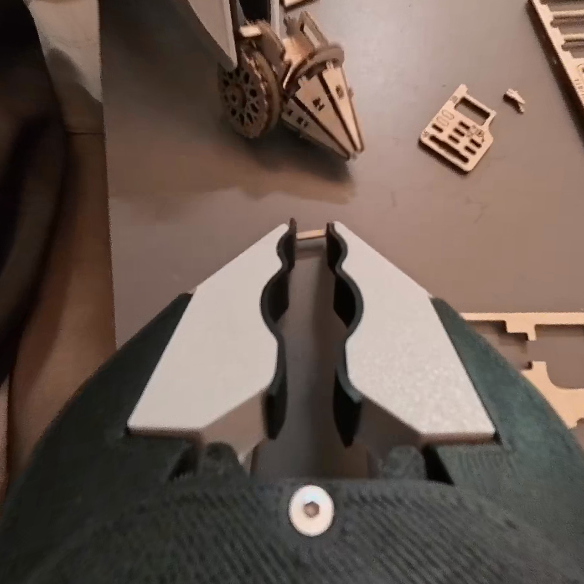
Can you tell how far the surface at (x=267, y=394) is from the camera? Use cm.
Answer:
7
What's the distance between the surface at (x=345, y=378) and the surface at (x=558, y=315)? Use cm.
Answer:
12
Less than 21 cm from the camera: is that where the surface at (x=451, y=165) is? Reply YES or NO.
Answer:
YES
